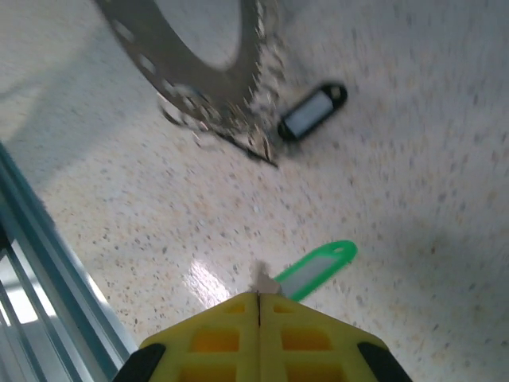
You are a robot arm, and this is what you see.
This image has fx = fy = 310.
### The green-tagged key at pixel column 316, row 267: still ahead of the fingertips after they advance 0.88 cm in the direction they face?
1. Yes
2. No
1

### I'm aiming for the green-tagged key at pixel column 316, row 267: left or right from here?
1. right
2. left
1

